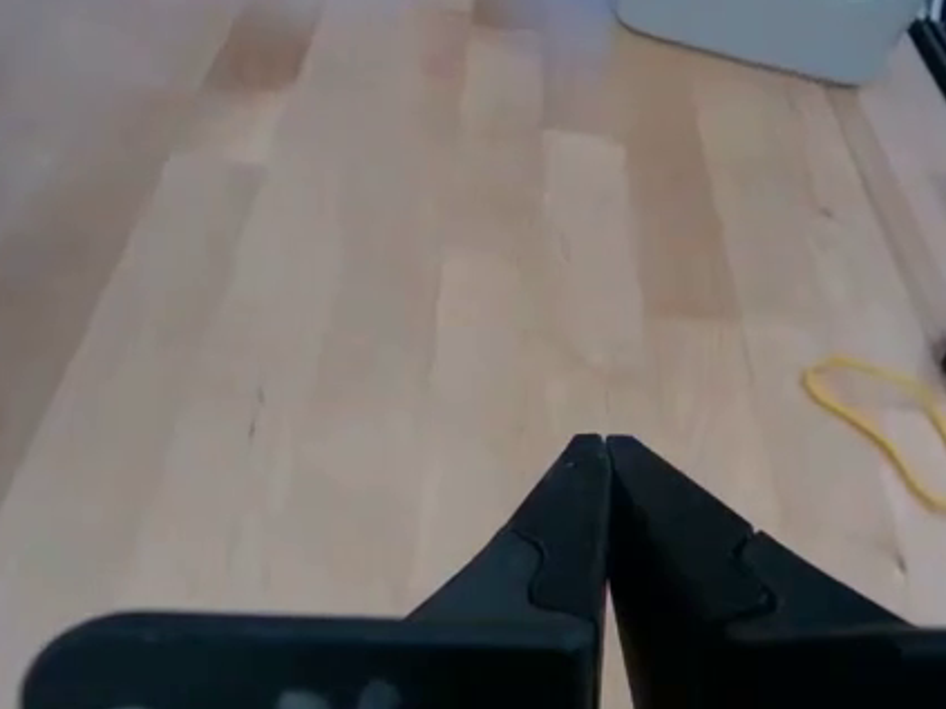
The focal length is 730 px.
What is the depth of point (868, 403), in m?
0.322
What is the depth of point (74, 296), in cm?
29.9
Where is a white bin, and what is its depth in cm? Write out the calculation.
Location: (817, 25)
Opposite edges: (618, 8), (920, 8)
Apparent size = 920 - 618 = 302 px
Physical size ≈ 18.3 cm
Distance = focal length * physical size / apparent size = 730 * 18.3 / 302 = 44.2 cm
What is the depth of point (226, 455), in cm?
26.6
